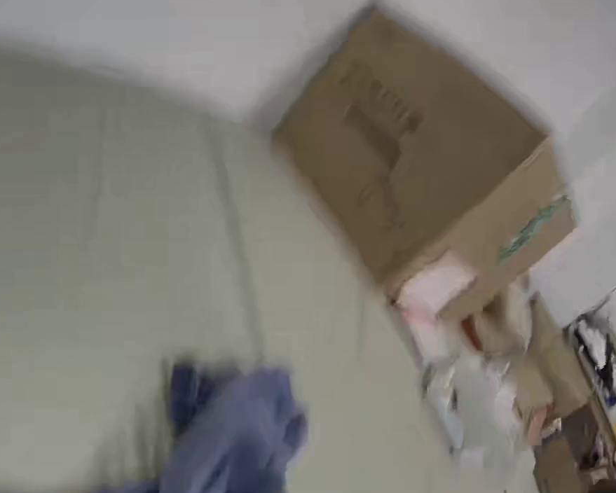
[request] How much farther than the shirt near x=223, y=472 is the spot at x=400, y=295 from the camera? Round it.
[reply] 64 cm farther.
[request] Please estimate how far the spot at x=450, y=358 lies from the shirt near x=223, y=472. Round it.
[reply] My estimate is 74 cm.
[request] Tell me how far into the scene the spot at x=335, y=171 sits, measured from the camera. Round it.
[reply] 101 cm.
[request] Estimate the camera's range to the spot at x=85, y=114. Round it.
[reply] About 61 cm.
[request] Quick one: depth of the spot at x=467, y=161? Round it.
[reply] The spot at x=467, y=161 sits about 79 cm away.
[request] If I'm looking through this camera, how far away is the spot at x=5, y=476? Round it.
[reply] 18 cm, roughly.
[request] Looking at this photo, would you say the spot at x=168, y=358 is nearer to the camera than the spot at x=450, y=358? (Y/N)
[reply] Y
